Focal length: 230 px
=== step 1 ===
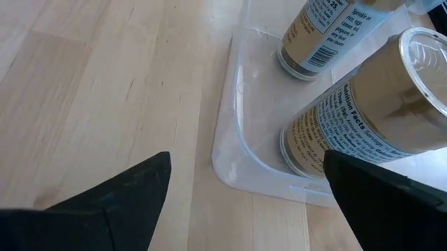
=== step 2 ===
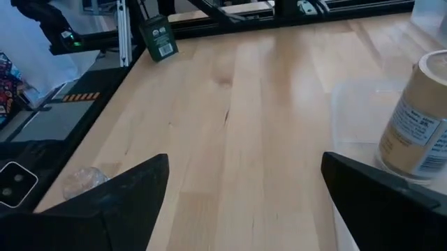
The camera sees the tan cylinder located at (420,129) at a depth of 17.5 cm.
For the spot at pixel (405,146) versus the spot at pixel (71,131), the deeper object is the spot at pixel (71,131).
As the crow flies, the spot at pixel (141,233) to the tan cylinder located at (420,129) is 20.9 cm.
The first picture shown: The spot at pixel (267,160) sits 19.0 cm from the camera.
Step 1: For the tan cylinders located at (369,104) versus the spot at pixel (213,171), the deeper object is the spot at pixel (213,171).
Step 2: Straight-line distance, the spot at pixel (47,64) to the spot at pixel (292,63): 255.1 cm.
